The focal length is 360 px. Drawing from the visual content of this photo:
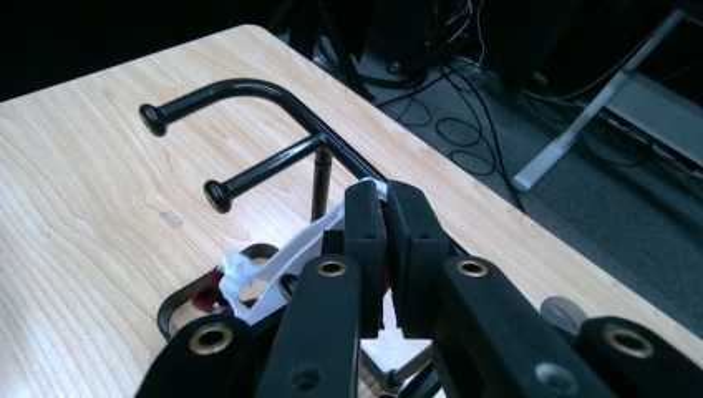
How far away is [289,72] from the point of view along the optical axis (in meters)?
0.478

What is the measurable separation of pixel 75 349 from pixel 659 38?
4.997 ft

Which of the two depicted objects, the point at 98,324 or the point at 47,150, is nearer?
the point at 98,324

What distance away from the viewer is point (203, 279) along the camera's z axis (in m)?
0.266

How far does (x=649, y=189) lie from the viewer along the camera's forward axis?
4.723 feet

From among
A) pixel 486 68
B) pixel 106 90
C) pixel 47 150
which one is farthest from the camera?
pixel 486 68

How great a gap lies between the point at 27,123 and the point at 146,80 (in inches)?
4.87

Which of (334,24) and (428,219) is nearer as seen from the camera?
(428,219)

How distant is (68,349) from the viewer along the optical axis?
0.820 ft

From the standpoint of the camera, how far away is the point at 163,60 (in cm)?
45.1

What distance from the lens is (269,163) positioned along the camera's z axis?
0.438ft

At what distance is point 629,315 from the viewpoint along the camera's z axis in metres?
0.340

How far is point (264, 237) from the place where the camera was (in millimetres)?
325

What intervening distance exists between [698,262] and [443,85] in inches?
45.20

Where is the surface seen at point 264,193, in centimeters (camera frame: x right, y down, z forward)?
(-8.5, -0.5, 35.5)

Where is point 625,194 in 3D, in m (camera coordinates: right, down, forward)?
(1.079, -0.015, 1.403)

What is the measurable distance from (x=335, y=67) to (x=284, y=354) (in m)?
1.559
